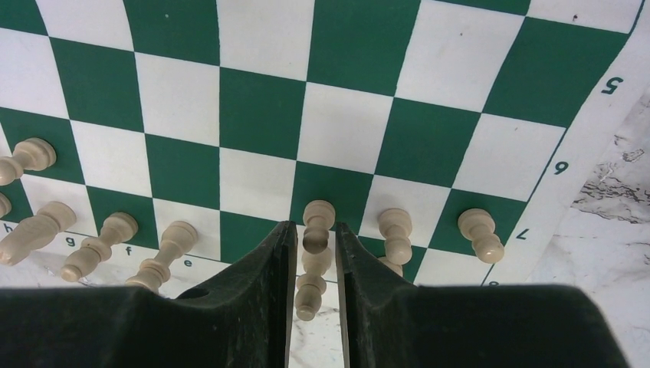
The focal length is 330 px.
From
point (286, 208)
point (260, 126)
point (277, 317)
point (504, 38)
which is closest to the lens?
point (277, 317)

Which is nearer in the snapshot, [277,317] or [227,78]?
[277,317]

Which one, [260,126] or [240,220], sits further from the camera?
[240,220]

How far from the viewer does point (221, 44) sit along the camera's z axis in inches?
5.25

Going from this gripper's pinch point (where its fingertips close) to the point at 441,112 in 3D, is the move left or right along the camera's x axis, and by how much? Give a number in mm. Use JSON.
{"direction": "right", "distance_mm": 53}

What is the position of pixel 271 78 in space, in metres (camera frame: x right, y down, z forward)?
(-0.023, -0.045, 0.138)

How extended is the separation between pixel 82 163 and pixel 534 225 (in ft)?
0.753

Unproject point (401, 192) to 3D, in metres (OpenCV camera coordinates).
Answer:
(0.036, 0.003, 0.160)

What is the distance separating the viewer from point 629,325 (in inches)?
7.48

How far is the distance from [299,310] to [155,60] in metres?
0.124

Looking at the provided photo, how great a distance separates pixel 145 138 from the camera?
15.8cm

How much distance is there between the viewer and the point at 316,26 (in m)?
0.127

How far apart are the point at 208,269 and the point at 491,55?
7.18 inches

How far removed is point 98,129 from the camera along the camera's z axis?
0.159m

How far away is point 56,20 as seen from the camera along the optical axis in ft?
0.443

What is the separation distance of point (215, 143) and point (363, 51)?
0.079 m

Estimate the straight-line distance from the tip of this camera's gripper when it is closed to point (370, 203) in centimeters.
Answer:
3.2

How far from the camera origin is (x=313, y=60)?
13.3 centimetres

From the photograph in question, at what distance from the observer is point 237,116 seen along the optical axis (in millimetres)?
148

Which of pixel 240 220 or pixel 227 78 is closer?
pixel 227 78

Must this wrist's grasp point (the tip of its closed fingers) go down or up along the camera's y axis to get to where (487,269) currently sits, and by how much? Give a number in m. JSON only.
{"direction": "down", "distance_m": 0.026}

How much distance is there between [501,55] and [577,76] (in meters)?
0.031

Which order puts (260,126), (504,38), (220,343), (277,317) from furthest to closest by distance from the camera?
(260,126) → (504,38) → (277,317) → (220,343)

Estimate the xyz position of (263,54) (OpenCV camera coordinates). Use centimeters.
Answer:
(-2.6, -5.3, 13.4)

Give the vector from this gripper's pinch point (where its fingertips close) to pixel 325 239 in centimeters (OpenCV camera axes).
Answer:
(0.5, 0.6, 0.3)

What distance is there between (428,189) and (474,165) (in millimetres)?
22

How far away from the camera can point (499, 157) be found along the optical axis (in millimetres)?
146
